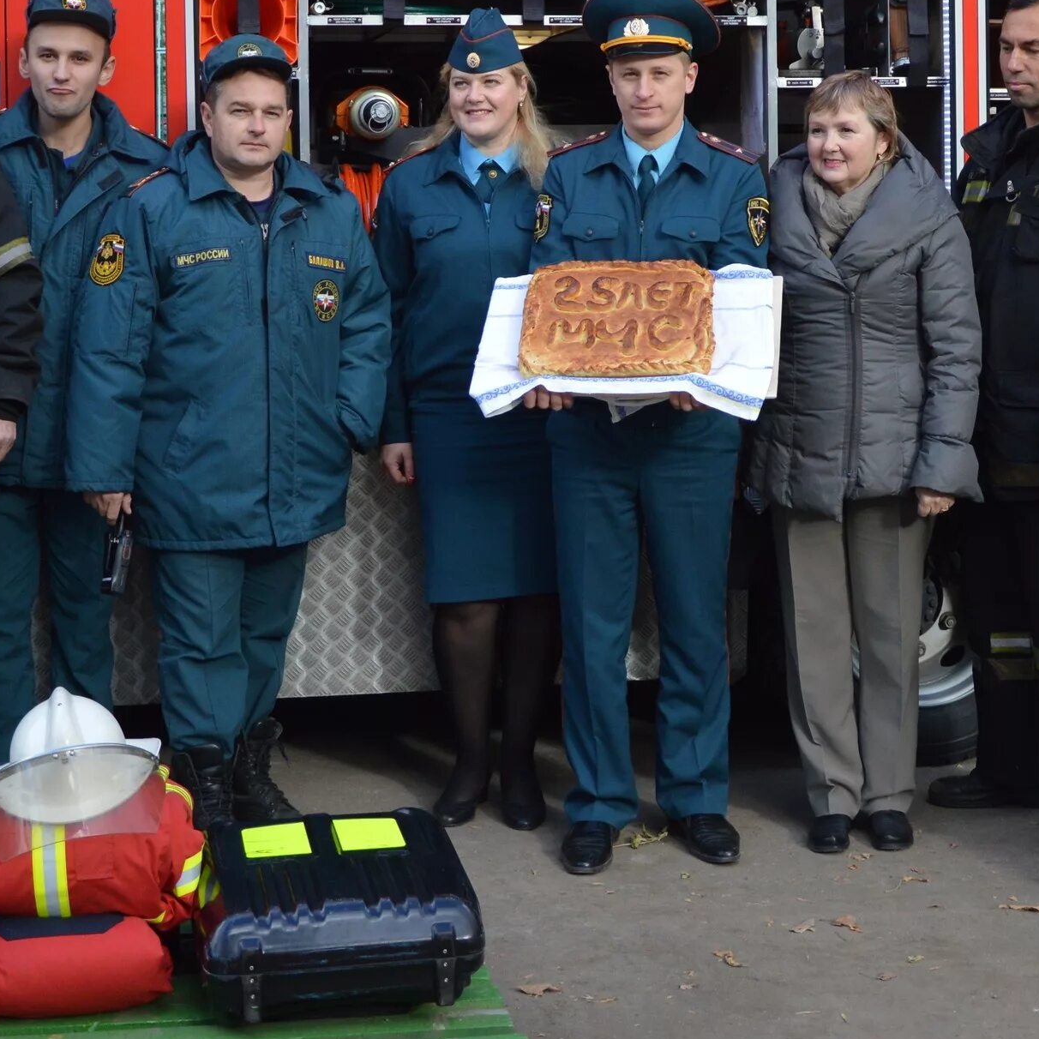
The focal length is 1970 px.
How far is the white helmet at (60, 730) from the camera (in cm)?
345.1
